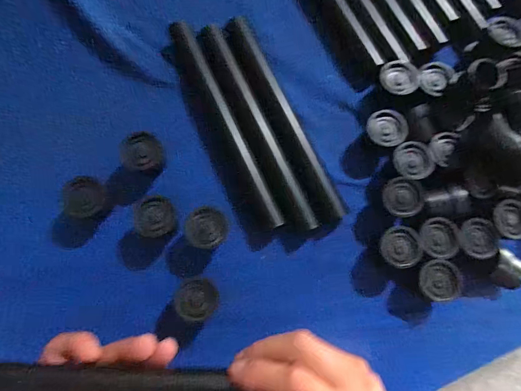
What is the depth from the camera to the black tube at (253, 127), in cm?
31.3
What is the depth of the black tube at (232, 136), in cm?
31.1
